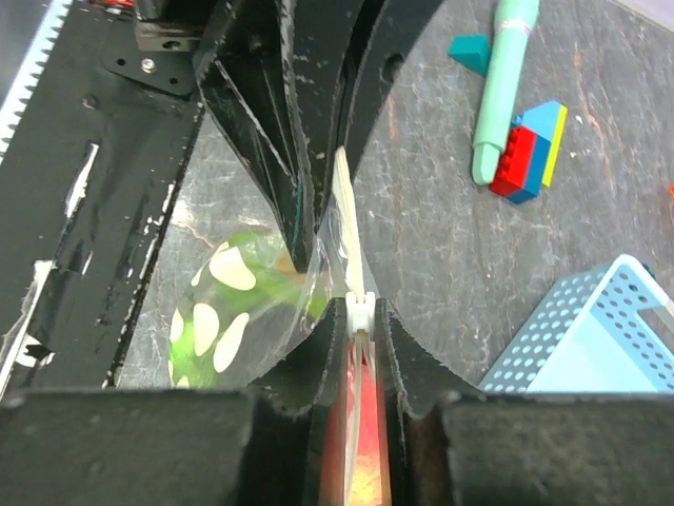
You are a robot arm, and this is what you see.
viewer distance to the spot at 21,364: 32.2 centimeters.
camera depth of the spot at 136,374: 34.1 centimeters.
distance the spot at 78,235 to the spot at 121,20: 17.8 centimeters.
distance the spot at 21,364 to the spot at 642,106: 68.0 centimeters.
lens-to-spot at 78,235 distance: 34.5 centimeters.
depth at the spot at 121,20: 37.6 centimeters.
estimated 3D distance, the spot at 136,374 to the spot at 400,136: 30.3 centimeters.
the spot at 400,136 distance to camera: 43.5 centimeters.
